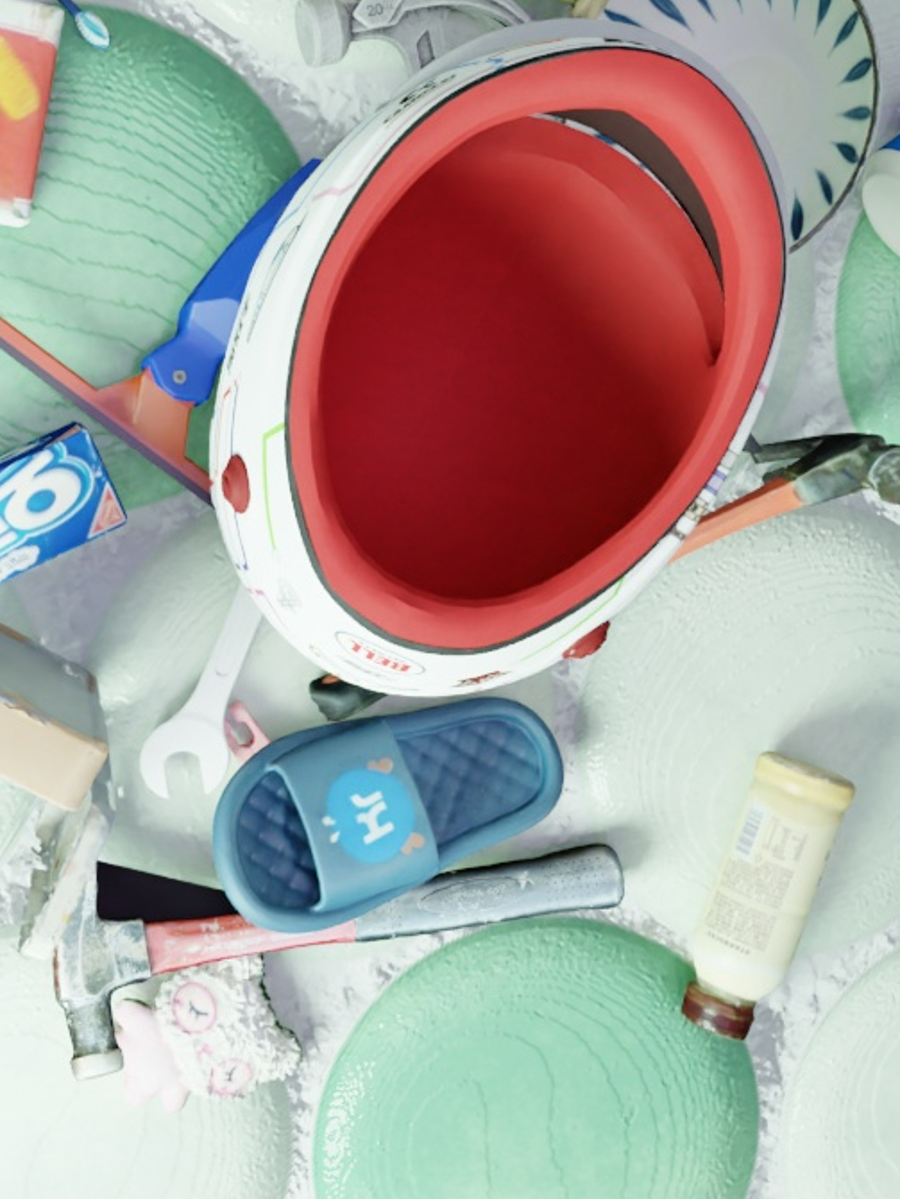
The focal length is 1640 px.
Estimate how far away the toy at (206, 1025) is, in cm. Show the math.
Edges: (124, 1078), (297, 1038)
Real span across the view ≈ 9.8 cm
Apparent span = √((297 − 124)² + (1078 − 1038)²) = 178 px
Depth = focal length × real span ÷ apparent span = 1640 × 9.8 ÷ 178 = 90.3 cm
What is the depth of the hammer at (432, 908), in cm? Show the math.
Edges: (69, 1023), (609, 846)
Real span across the view ≈ 31.2 cm
Apparent span = √((609 − 69)² + (1023 − 846)²) = 568 px
Depth = focal length × real span ÷ apparent span = 1640 × 31.2 ÷ 568 = 90.1 cm
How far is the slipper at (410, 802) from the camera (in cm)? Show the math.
Edges: (215, 864), (558, 749)
Real span across the view ≈ 19.4 cm
Apparent span = √((558 − 215)² + (864 − 749)²) = 362 px
Depth = focal length × real span ÷ apparent span = 1640 × 19.4 ÷ 362 = 87.9 cm
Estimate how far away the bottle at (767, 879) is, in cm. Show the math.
Edges: (809, 765), (710, 1032)
Real span across the view ≈ 16.4 cm
Apparent span = √((809 − 710)² + (1032 − 765)²) = 285 px
Depth = focal length × real span ÷ apparent span = 1640 × 16.4 ÷ 285 = 94.4 cm
